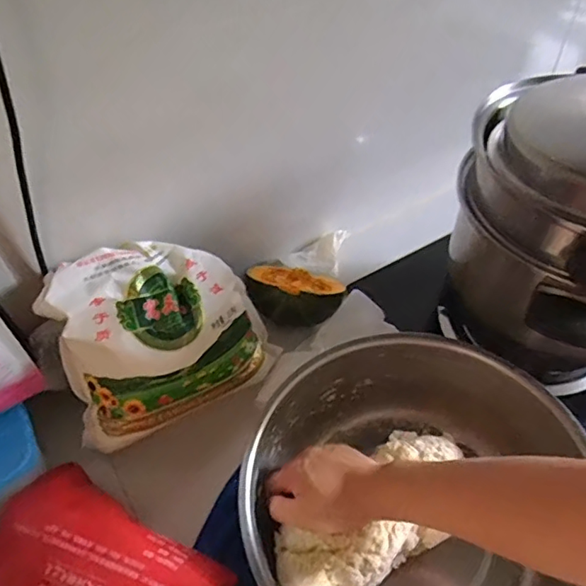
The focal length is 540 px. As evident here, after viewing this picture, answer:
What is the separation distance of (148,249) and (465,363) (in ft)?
1.134

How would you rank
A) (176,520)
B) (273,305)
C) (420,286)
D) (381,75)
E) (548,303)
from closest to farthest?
(548,303)
(176,520)
(273,305)
(420,286)
(381,75)

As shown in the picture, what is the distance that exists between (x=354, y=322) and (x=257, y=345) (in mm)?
130

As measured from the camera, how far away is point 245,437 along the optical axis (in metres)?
0.600

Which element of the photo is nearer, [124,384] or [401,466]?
[401,466]

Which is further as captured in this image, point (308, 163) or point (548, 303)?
point (308, 163)

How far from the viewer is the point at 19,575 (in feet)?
1.446

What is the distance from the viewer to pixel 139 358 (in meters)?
0.516

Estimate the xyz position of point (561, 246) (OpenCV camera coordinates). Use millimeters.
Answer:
(229, -40, 464)

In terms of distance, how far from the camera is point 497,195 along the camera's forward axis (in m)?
0.506

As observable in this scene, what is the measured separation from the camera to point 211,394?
1.829ft

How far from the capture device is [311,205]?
1370mm

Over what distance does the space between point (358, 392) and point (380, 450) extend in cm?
8.3

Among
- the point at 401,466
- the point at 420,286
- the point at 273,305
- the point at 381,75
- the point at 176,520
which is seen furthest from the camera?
the point at 381,75

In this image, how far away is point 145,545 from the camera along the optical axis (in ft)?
1.448

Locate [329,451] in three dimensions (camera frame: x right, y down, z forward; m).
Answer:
(0.033, 0.145, 0.497)

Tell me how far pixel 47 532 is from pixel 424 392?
37.9 centimetres

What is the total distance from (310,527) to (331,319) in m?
0.269

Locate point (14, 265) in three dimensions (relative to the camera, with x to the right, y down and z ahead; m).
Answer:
(-0.270, -0.027, 0.528)

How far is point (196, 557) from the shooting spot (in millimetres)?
444

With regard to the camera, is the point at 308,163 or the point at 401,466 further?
the point at 308,163

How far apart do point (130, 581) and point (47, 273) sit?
0.980 feet

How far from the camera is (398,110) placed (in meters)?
1.301
